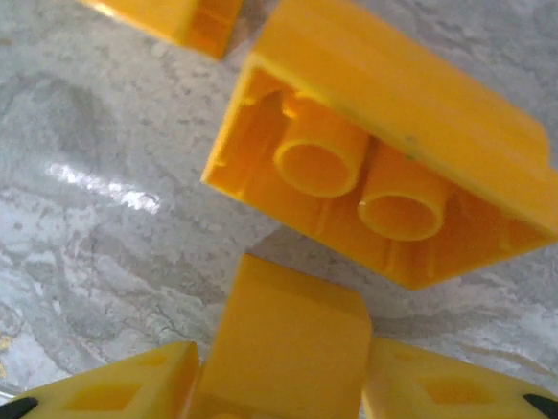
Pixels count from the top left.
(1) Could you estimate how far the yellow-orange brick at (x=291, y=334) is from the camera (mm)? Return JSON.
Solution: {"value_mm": 76}
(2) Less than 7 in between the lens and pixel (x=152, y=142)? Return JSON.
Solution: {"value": true}
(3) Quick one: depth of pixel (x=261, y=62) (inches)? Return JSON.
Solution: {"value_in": 1.7}
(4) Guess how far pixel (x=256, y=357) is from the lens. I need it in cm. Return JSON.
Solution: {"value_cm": 7.3}
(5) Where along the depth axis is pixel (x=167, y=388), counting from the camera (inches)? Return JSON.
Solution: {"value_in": 2.8}
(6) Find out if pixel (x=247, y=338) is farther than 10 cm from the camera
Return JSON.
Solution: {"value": false}
